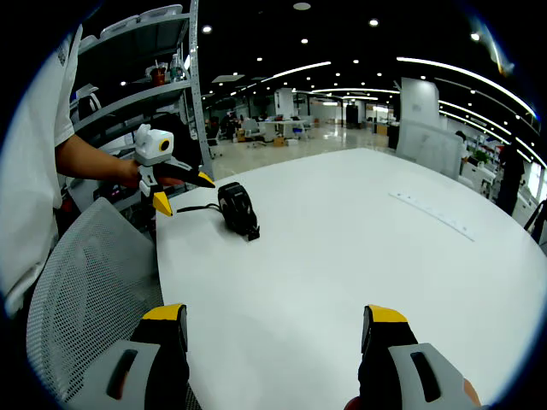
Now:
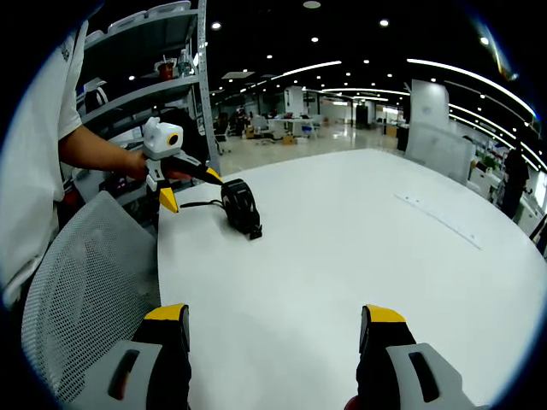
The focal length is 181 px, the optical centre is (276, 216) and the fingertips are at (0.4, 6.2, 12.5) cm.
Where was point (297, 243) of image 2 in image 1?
[294, 243]
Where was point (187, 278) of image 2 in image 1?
[188, 281]
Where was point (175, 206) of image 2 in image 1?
[170, 211]
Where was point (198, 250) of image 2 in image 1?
[196, 254]
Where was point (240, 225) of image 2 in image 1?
[238, 227]
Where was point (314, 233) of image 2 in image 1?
[311, 232]
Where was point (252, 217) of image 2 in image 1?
[249, 219]
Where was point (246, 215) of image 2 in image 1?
[243, 217]
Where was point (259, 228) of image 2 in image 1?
[257, 229]
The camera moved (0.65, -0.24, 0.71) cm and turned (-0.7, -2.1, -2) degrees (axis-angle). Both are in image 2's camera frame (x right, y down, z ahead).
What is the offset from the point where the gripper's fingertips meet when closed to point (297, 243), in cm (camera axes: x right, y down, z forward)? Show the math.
Match in image 1: (294, 243)
Lens distortion: small
With the camera's turn undone = (294, 243) rotated by (0.7, 2.1, 2) degrees = (300, 242)
Shift in x = 300 - 297 = 3 px, too small to triangulate
Depth ≈ 30.4 cm
Right of the camera ≈ 3.5 cm
Down from the camera ≈ 4.7 cm
Offset = (right, down, depth) - fingertips = (3.5, 4.7, 30.4) - (0.4, 6.2, 12.5) = (3.1, -1.5, 17.9) cm
Would the fingertips close on that exact spot? no
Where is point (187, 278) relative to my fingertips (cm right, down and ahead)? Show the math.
Match in image 1: (188, 281)
Lens distortion: too large to triangulate
Depth ≈ 24.7 cm
Right of the camera ≈ -13.9 cm
Down from the camera ≈ 9.8 cm
Offset = (right, down, depth) - fingertips = (-13.9, 9.8, 24.7) - (0.4, 6.2, 12.5) = (-14.3, 3.6, 12.2) cm
Would the fingertips close on that exact spot? no
